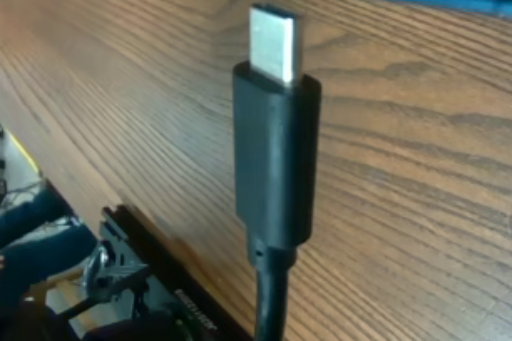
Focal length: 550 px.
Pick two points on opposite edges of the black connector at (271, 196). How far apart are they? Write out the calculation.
Physical span ≈ 1.2 cm
Edges: (236, 196), (313, 196)
Apparent span = 313 − 236 = 77 px
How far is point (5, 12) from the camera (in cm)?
64.3
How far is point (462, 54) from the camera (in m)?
0.231
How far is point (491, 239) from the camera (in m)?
0.230
